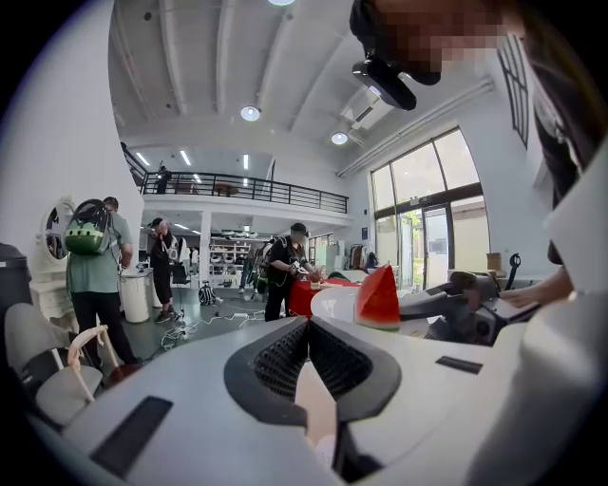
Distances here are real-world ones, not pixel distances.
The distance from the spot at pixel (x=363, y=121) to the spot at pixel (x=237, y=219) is 5021 mm.
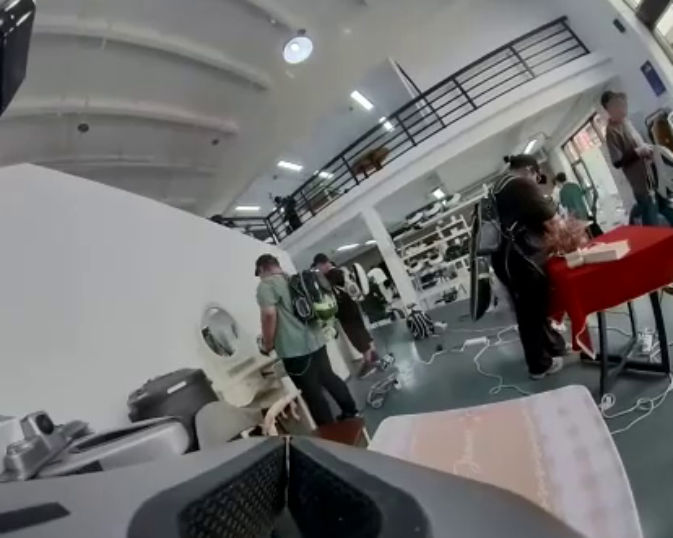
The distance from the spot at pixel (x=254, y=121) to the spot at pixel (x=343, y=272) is 4578 mm.
